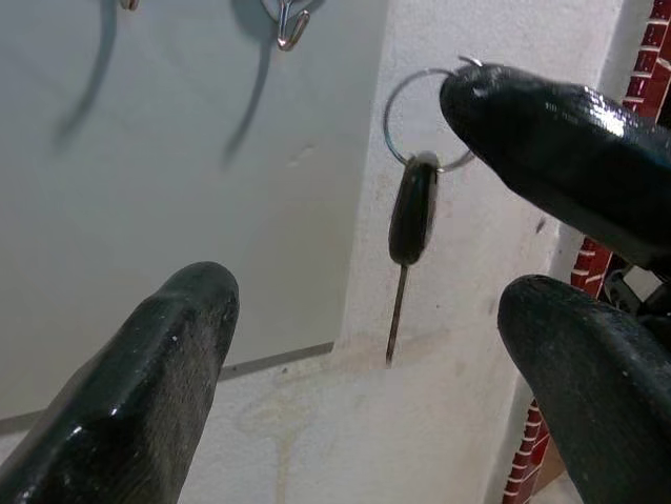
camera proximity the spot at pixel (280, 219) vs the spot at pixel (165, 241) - The spot at pixel (165, 241).
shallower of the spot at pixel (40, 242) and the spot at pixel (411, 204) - The spot at pixel (411, 204).
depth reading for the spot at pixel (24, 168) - 16 cm.
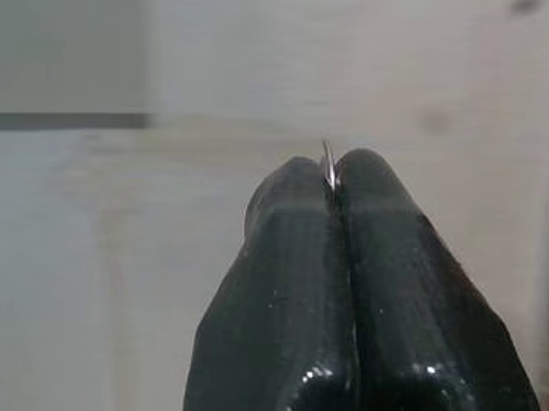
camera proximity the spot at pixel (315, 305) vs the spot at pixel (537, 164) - The spot at pixel (315, 305).
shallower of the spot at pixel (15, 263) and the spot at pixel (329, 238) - The spot at pixel (329, 238).
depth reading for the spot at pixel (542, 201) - 41 cm.
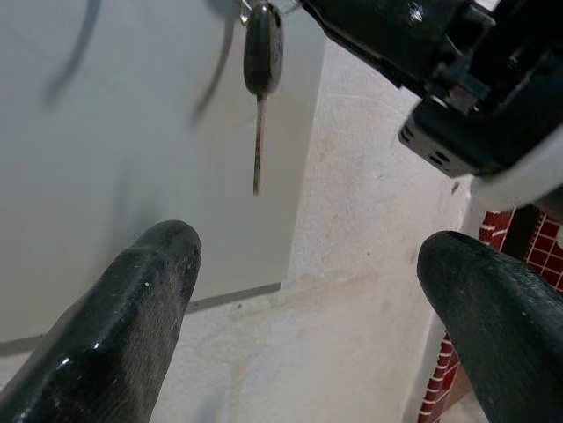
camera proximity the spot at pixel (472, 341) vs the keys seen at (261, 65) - The spot at pixel (472, 341).
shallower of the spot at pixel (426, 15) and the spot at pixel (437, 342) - The spot at pixel (426, 15).
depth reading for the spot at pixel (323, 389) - 38 cm.
